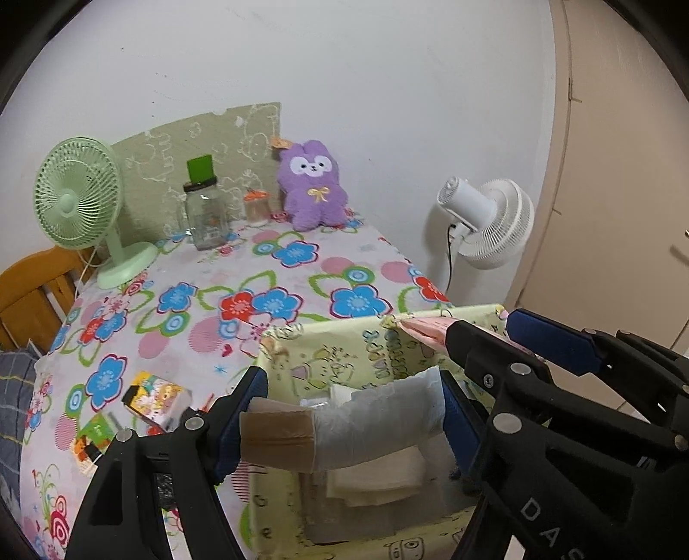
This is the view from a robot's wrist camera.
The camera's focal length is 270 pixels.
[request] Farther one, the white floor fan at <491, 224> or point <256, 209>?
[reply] The white floor fan at <491, 224>.
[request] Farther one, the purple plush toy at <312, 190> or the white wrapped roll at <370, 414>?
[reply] The purple plush toy.
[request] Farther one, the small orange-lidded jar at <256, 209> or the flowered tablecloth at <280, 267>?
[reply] The small orange-lidded jar.
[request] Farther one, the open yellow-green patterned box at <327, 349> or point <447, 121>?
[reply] Point <447, 121>.
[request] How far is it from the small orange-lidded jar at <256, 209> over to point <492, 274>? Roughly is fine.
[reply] 1.07 m.
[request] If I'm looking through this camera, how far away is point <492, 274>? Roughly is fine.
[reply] 1.13 m.
